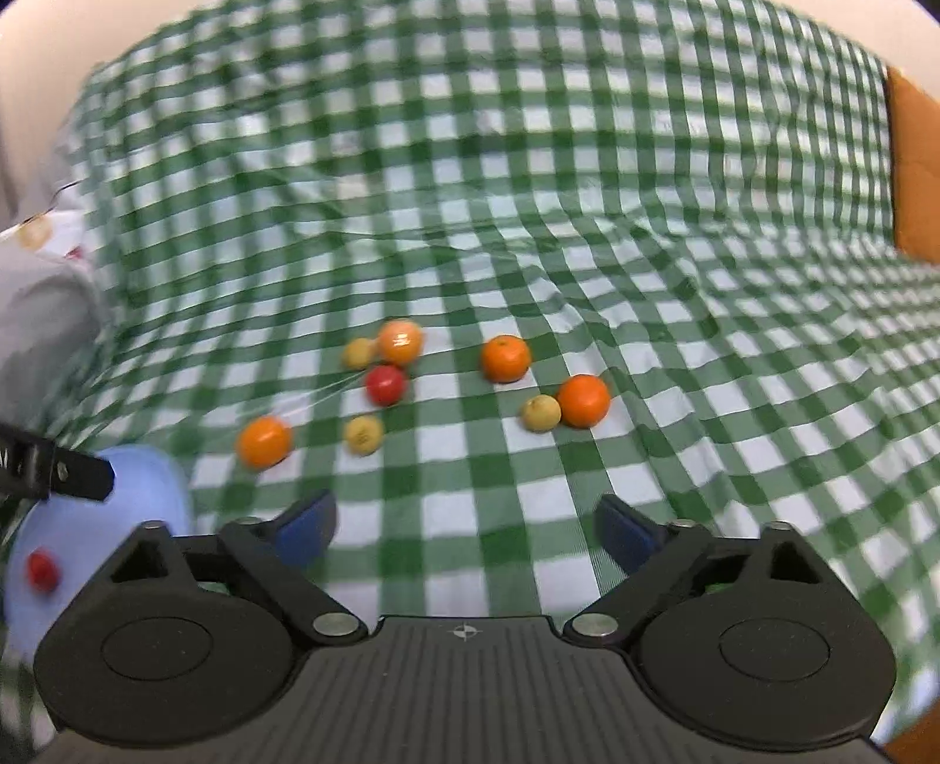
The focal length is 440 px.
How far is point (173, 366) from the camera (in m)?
0.379
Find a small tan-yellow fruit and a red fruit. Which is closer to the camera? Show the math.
Small tan-yellow fruit: at (540, 412), depth ~ 29.3 cm
Red fruit: at (386, 383), depth ~ 32.4 cm
Comparison: 29.3 < 32.4
Closer to the camera: small tan-yellow fruit
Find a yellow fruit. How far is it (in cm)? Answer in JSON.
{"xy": [360, 351], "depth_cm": 35.6}
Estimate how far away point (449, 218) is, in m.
0.510
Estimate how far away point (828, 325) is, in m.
0.361
